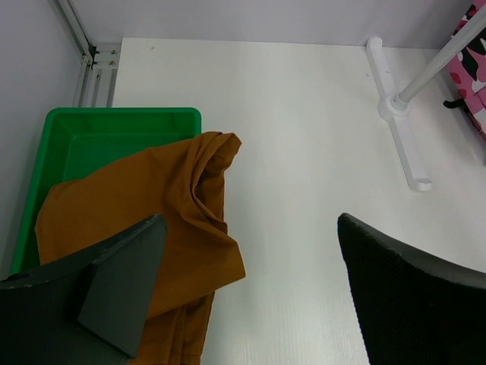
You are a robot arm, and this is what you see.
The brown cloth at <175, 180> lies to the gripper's left.
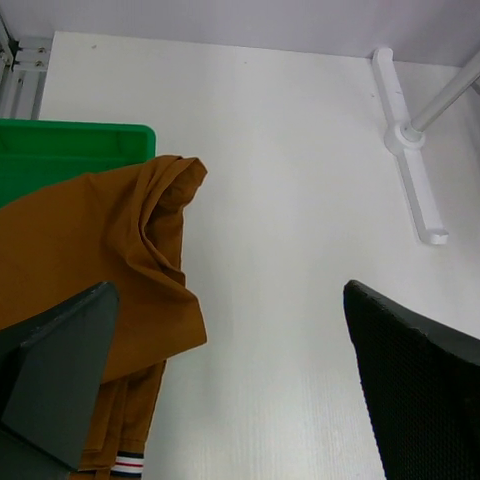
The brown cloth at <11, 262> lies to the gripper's left.
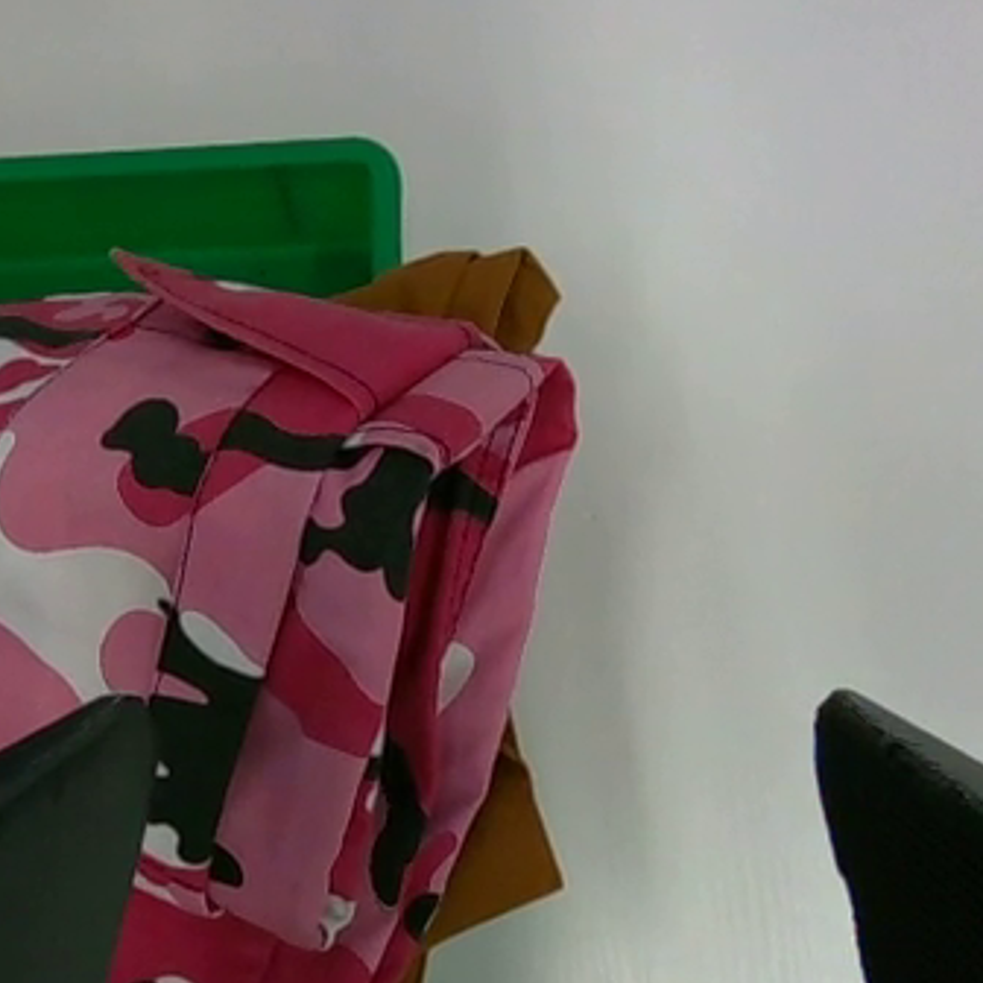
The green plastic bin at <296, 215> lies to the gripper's left.
